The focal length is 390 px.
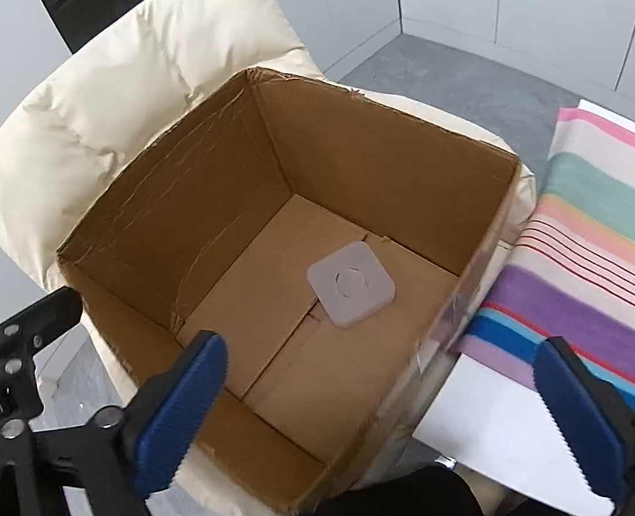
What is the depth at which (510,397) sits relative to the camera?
321mm

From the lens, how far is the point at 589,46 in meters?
0.85

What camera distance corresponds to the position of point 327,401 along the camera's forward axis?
0.40m

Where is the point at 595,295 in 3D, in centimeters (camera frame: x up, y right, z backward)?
(-4.6, 29.5, -33.6)

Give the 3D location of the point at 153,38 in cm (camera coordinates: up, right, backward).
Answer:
(28.8, -23.6, -43.0)

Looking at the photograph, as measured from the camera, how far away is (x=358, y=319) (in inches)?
16.47

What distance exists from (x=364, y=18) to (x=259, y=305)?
3.973ft

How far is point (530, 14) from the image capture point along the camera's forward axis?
925 millimetres

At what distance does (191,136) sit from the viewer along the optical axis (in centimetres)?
37.0

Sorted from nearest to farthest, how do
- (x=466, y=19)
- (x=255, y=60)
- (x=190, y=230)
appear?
(x=190, y=230) → (x=255, y=60) → (x=466, y=19)

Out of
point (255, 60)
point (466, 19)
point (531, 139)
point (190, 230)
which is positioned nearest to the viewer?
point (190, 230)

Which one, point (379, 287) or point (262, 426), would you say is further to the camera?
point (379, 287)

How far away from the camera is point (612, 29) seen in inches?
29.34

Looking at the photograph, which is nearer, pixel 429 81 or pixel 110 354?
pixel 110 354

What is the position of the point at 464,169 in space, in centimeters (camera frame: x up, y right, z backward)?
(7.0, 11.5, -28.2)

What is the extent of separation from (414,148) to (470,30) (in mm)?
1226

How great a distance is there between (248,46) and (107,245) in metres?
0.32

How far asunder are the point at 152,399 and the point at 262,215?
0.45 meters

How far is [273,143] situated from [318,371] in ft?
0.90

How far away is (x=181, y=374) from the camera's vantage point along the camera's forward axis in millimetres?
93

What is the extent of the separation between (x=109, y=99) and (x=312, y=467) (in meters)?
0.49

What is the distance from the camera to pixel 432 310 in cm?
42.2

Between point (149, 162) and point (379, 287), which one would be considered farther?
point (379, 287)
